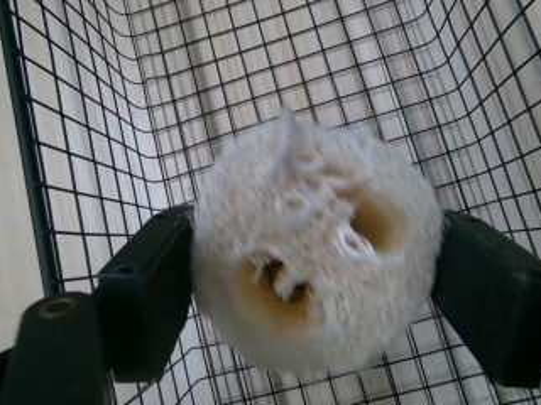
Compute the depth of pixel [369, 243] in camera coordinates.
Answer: ~2.8 inches
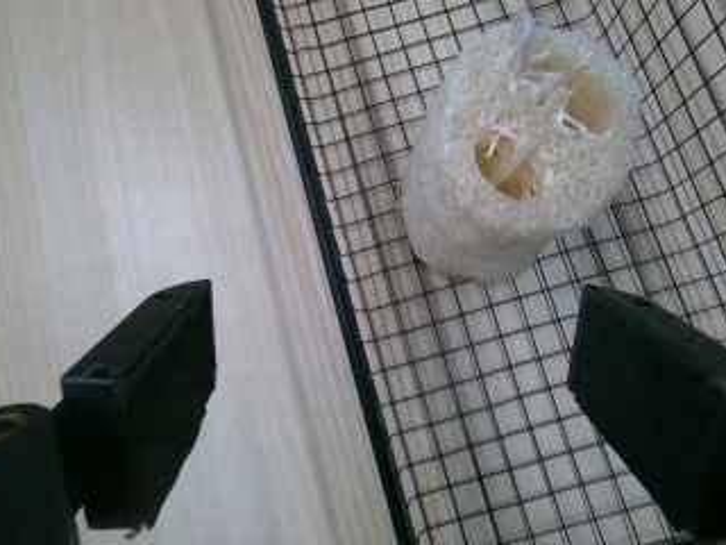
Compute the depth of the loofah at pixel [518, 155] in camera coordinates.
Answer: ~5.6 inches
